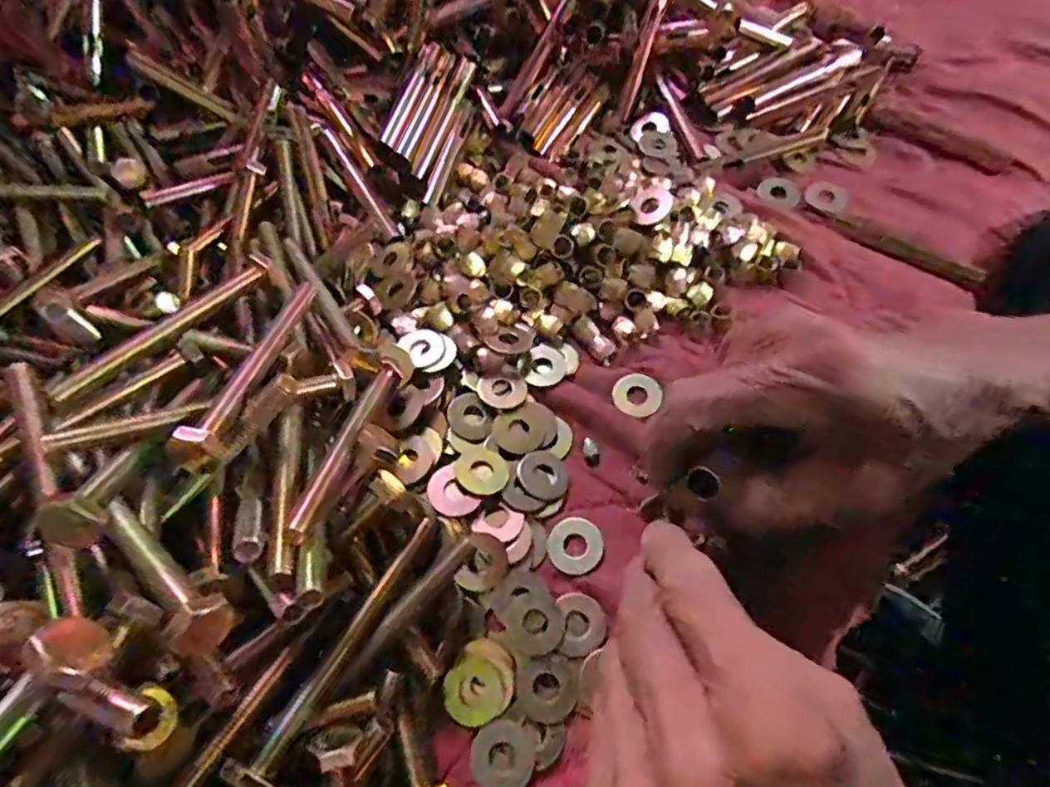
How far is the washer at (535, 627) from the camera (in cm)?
25.0
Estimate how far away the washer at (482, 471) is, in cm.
27.5
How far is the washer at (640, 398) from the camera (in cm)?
30.1
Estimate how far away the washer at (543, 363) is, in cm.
31.0
